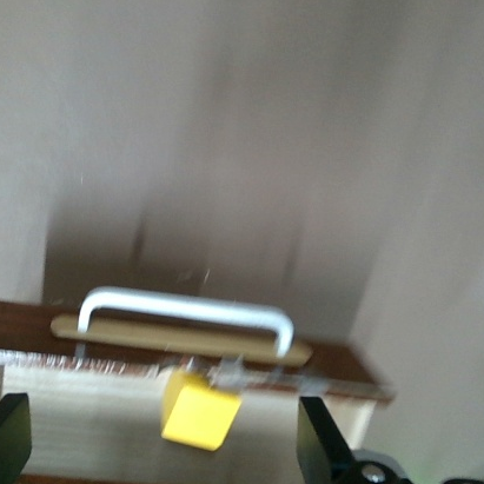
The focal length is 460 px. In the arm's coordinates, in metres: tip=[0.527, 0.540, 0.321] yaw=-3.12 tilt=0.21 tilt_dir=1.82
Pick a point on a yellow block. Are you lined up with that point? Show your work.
Yellow block: at (199, 413)
Going straight down, the gripper lands at: (169, 197)
Gap right in the picture ~ 0.021 m
Gap up in the picture ~ -0.135 m
Picture right, in the arm's axes = (cos(yaw), sin(yaw)) = (cos(-3.12), sin(-3.12)) = (-1.000, -0.022)
Picture up, in the arm's axes = (-sin(yaw), cos(yaw)) = (0.022, -1.000)
Move = gap right * picture right + gap up * picture up = 0.021 * (-1.000, -0.022) + (-0.135) * (0.022, -1.000) = (-0.024, 0.135) m
Goal = tip + move = (0.527, 0.540) + (-0.024, 0.135) = (0.503, 0.675) m
Length of the move = sqrt((-0.024)**2 + 0.135**2) = 0.137 m
Lined up (within 0.02 m)? 0.137 >= 0.02, so no
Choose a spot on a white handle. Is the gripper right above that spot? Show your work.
White handle: at (249, 316)
Going straight down, the gripper lands at: (169, 197)
Gap right in the picture ~ 0.064 m
Gap up in the picture ~ -0.070 m
Picture right, in the arm's axes = (cos(yaw), sin(yaw)) = (cos(-3.12), sin(-3.12)) = (-1.000, -0.022)
Picture up, in the arm's axes = (-sin(yaw), cos(yaw)) = (0.022, -1.000)
Move = gap right * picture right + gap up * picture up = 0.064 * (-1.000, -0.022) + (-0.070) * (0.022, -1.000) = (-0.066, 0.069) m
Goal = tip + move = (0.527, 0.540) + (-0.066, 0.069) = (0.461, 0.609) m
Length of the move = sqrt((-0.066)**2 + 0.069**2) = 0.095 m
Lined up (within 0.02 m)? 0.095 >= 0.02, so no
